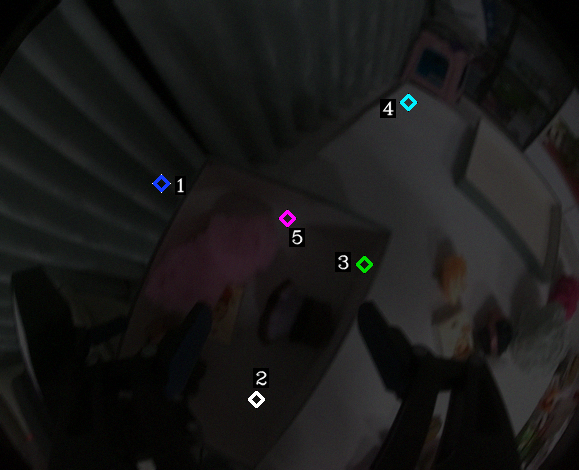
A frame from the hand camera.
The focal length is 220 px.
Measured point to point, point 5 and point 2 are 24.3 cm apart.
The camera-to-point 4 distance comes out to 31.3 cm.
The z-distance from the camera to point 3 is 23.7 cm.
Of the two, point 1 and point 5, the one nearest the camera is point 5.
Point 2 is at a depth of 24.0 cm.
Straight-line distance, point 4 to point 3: 34.2 cm.
